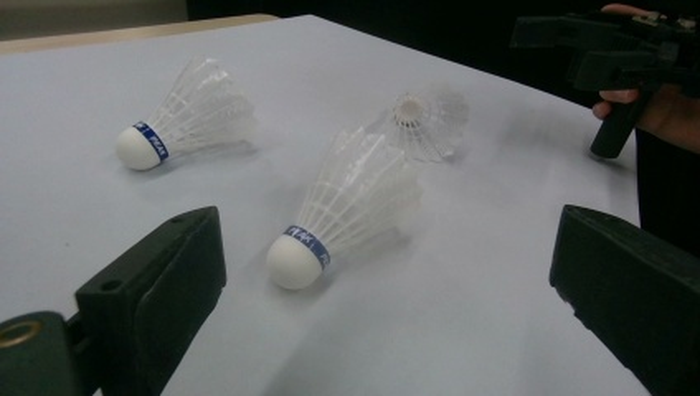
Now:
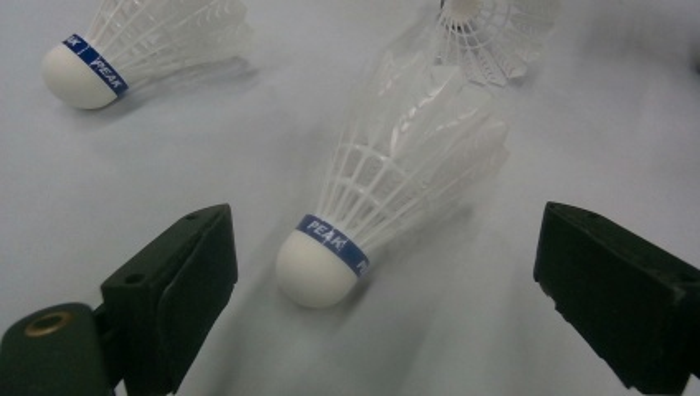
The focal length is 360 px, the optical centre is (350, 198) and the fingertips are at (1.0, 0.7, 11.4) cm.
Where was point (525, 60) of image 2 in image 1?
[453, 144]
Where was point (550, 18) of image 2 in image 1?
[465, 116]
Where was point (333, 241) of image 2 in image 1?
[306, 239]
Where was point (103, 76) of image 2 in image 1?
[155, 147]
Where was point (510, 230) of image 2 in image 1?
[441, 254]
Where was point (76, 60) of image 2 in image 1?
[140, 136]
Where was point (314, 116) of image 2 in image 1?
[297, 177]
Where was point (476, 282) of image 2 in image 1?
[413, 285]
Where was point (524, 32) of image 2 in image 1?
[450, 125]
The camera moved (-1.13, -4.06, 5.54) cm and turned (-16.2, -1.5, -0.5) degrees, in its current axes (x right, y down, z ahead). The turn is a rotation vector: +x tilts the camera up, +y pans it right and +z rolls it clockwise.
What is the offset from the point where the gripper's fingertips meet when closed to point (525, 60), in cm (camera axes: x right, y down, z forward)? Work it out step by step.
In image 1: (453, 144)
Lens distortion: small
With the camera's turn undone = (453, 144) rotated by (16.2, 1.5, 0.5) degrees = (474, 32)
Disparity in x = 474 - 525 = -51 px
Pixels from centre = 474 - 350 = 124 px
Depth = (focal length · move right - pixels from centre · move ahead) / disparity = (360 · (-1.13) - 124 · 5.54) / (-51) = (-406.8 - 686.96) / (-51) = -1093.76 / (-51) = 21.4 cm
Right of the camera = (x - centre x) · depth / focal length = (525 - 350) · 21.4 / 360 = 10.4 cm
Down from the camera = (y - centre y) · depth / focal length = (60 - 198) · 21.4 / 360 = -8.2 cm
From the fingertips = (right, down, depth) - fingertips = (10.4, -8.2, 21.4) - (1.0, 0.7, 11.4) = (9.4, -8.9, 10.0) cm
Between the fingers? no
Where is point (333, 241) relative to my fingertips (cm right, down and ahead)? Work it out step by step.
In image 1: (306, 239)
Lens distortion: small
With the camera's turn undone = (306, 239) rotated by (16.2, 1.5, 0.5) degrees = (315, 136)
Disparity in y = 136 - 241 = -105 px
Pixels from centre = 136 - 198 = -62 px
Depth = (focal length · move down - pixels from centre · move ahead) / disparity = (360 · (-4.06) - (-62) · 5.54) / (-105) = (-1461.6 - (-343.48)) / (-105) = -1118.12 / (-105) = 10.6 cm
Right of the camera = (x - centre x) · depth / focal length = (333 - 350) · 10.6 / 360 = -0.5 cm
Down from the camera = (y - centre y) · depth / focal length = (241 - 198) · 10.6 / 360 = 1.3 cm
From the fingertips = (right, down, depth) - fingertips = (-0.5, 1.3, 10.6) - (1.0, 0.7, 11.4) = (-1.5, 0.6, -0.8) cm
Between the fingers? yes
